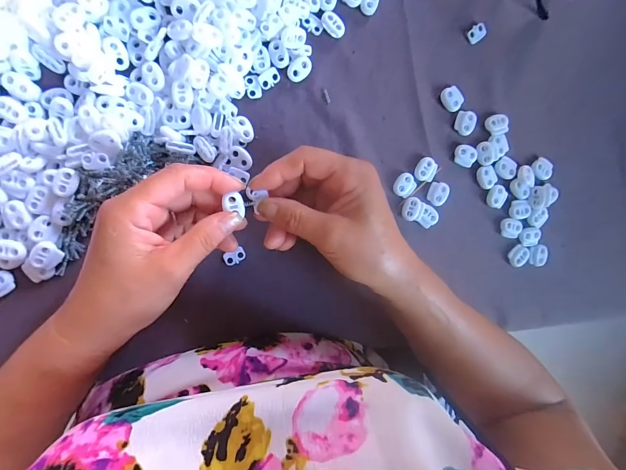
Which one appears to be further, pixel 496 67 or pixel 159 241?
pixel 496 67

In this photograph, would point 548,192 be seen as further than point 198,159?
Yes

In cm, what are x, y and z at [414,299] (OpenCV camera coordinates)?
(7.5, 4.8, 24.0)

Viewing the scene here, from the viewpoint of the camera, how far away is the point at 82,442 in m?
0.154

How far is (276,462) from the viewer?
0.549 ft

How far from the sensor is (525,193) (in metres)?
0.322

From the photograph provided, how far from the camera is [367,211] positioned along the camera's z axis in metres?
0.218

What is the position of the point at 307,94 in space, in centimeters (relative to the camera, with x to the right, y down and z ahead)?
(-0.5, -12.3, 28.3)

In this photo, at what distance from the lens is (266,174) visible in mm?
224

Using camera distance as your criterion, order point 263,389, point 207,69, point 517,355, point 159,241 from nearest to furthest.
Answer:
point 263,389 < point 159,241 < point 207,69 < point 517,355

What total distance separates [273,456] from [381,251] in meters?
0.135

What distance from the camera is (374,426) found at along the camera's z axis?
172 mm

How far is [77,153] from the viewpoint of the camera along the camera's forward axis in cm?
24.6

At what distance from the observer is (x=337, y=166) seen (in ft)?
0.713

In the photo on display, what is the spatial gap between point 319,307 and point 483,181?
200mm

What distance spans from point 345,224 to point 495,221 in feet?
0.647

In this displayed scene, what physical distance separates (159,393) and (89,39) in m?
0.265

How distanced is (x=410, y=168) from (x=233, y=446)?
0.258 m

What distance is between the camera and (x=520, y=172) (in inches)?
12.49

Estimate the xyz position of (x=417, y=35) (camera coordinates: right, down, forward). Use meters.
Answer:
(0.095, -0.181, 0.294)

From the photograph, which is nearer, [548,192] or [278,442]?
[278,442]

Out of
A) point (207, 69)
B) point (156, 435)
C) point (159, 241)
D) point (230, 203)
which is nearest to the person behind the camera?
point (156, 435)

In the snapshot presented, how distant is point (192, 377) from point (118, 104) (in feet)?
0.707
